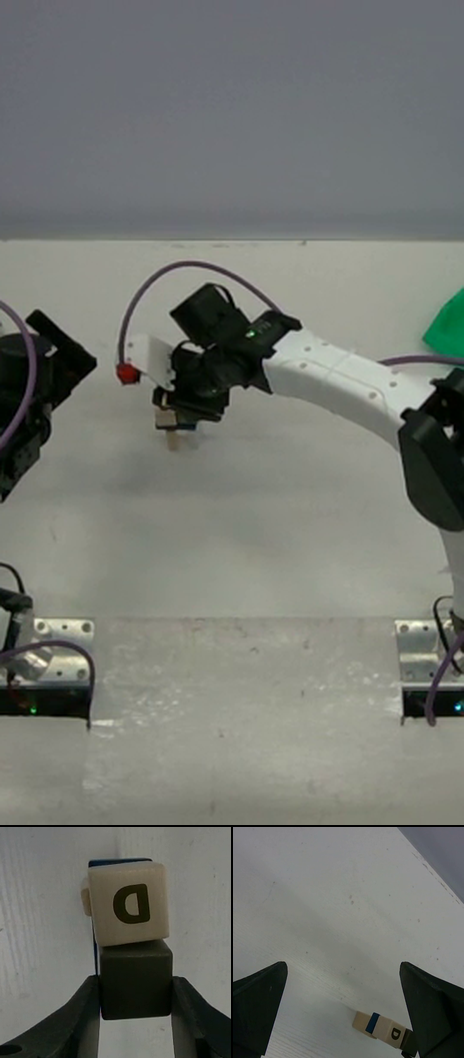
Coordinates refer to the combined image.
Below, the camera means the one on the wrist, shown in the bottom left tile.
<question>Tell me the distance from the viewpoint to the dark olive block seen at (135,979).
A) 134 millimetres
B) 63 millimetres</question>
<answer>A</answer>
<question>Do you know how wide the dark olive block seen at (135,979) is (millimetres)?</question>
<answer>28 millimetres</answer>
